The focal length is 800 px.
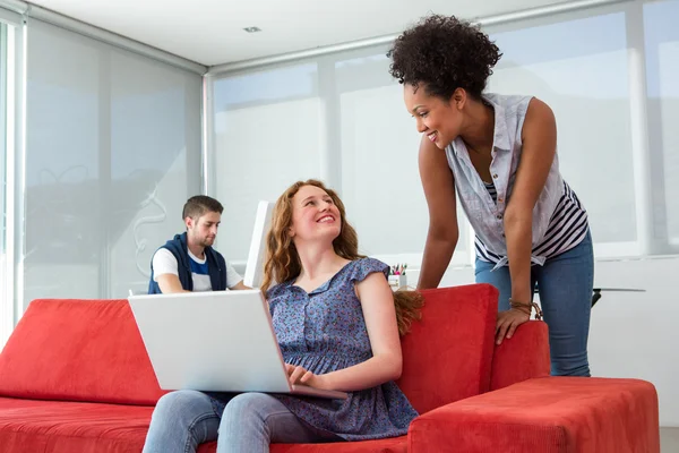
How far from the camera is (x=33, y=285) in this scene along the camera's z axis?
194 inches

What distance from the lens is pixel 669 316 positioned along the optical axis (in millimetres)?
4598

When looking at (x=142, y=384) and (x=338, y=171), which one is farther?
(x=338, y=171)

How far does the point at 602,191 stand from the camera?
4.96m

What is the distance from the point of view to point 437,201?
2205 millimetres

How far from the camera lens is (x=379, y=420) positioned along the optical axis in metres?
1.89

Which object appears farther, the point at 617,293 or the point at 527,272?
the point at 617,293

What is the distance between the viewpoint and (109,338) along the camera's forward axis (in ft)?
8.64

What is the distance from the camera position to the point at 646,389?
5.75 feet

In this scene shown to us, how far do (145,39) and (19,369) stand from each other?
3.59 meters

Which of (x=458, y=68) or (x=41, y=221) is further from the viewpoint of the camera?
(x=41, y=221)

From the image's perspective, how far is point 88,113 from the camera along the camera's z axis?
5.45 metres

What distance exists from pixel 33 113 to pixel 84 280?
113cm

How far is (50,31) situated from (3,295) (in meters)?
1.72

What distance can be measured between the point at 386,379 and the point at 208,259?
7.32 ft

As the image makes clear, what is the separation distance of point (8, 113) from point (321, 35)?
7.26ft

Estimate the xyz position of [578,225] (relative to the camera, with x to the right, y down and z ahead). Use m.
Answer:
(0.62, 0.00, 2.07)

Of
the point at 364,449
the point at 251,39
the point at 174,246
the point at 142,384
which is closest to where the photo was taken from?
the point at 364,449

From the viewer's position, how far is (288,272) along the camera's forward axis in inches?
89.7

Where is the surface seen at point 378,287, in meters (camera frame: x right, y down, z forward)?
(0.10, 0.15, 2.04)

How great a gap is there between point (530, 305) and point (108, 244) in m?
4.08

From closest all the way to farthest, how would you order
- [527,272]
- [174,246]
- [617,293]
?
[527,272]
[174,246]
[617,293]

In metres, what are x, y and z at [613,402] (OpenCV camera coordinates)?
(0.52, 0.34, 1.53)
